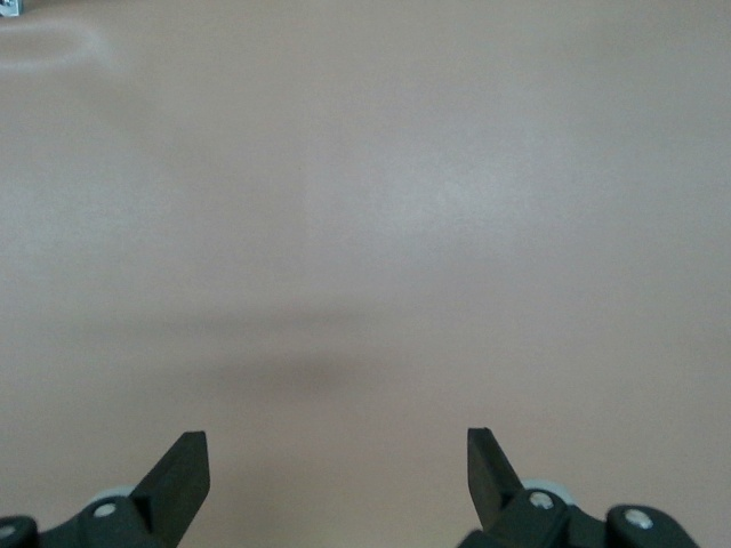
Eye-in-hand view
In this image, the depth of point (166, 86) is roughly 65.7 centimetres.
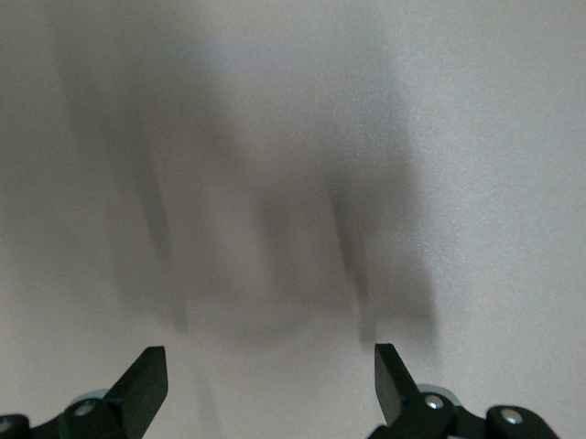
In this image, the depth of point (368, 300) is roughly 16.4 centimetres.
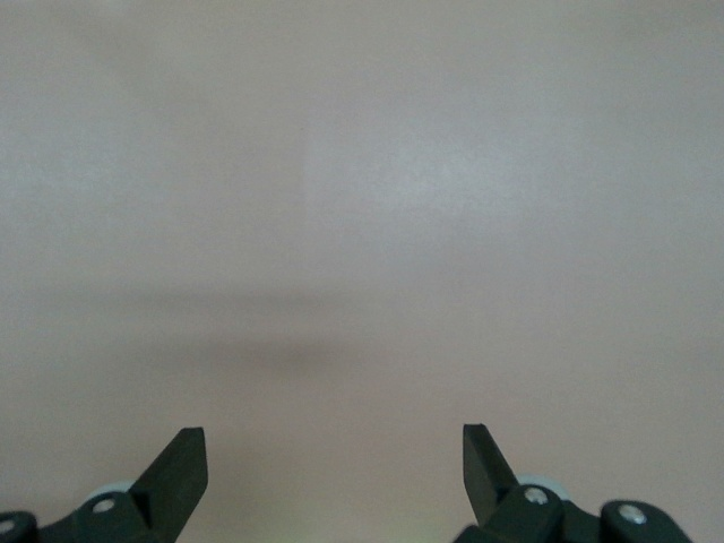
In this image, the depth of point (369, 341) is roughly 65.7 centimetres.
